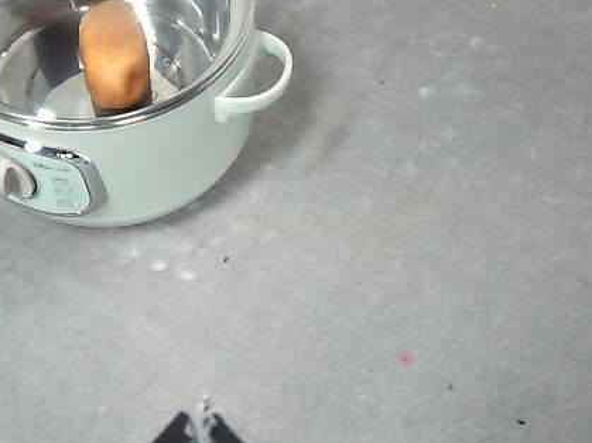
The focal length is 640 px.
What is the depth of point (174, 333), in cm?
48.7
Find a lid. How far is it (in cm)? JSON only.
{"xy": [23, 23], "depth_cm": 52.2}
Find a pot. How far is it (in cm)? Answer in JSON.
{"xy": [150, 165], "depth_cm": 44.6}
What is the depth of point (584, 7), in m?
0.631
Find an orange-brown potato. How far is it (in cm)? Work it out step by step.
Pixel: (115, 52)
Edge pixels: (82, 62), (147, 49)
Span in the image = √((147 − 82)² + (62 − 49)²) = 66 px
Real span ≈ 5.0 cm
Distance from the camera = focal length × real span ÷ span in the image = 640 × 5.0 ÷ 66 = 48.5 cm
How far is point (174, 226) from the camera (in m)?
0.528
